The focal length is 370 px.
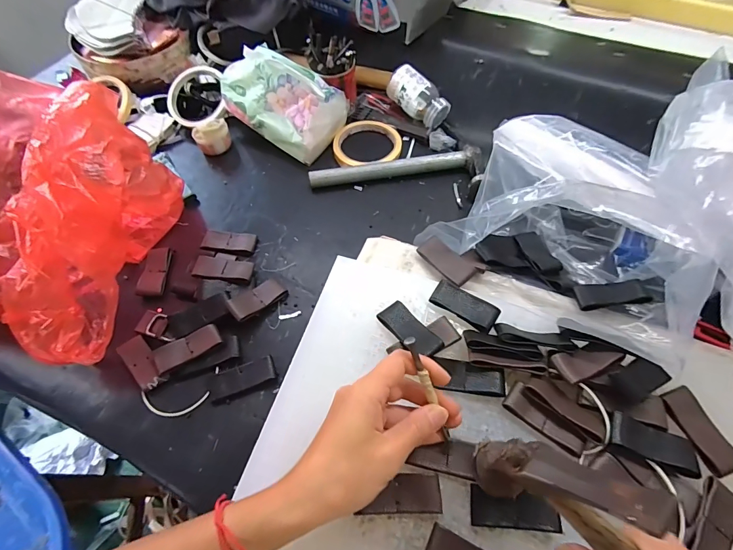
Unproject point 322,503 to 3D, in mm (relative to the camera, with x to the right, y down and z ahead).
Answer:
(-26, 131, 210)

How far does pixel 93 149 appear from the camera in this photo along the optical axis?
31.8 cm

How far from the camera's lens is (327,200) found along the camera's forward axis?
0.485 m

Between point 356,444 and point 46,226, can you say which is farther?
point 46,226

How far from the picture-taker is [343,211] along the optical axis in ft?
1.557

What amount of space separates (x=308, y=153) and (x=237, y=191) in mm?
108

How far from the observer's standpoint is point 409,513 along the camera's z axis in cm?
26.1

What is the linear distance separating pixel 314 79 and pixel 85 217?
11.90 inches

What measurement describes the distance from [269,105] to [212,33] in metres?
0.205

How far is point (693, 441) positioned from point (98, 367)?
0.516 meters

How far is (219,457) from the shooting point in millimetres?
318

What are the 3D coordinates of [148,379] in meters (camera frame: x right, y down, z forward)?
(-0.207, 0.100, 0.346)

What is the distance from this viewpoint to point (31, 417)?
101.3 cm

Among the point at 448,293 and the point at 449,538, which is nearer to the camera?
the point at 449,538

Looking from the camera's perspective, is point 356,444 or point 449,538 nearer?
point 356,444

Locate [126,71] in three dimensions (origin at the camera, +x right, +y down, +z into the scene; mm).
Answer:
(-351, -296, 544)

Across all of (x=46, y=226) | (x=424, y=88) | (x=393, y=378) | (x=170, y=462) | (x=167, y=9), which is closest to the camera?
(x=393, y=378)

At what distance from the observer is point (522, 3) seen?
594 millimetres

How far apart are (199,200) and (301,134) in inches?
6.16

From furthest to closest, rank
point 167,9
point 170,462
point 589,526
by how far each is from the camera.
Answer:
point 167,9
point 170,462
point 589,526

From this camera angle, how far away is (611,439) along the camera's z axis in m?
0.275

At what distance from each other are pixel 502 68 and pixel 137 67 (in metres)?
0.522

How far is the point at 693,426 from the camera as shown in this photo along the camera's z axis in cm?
28.7
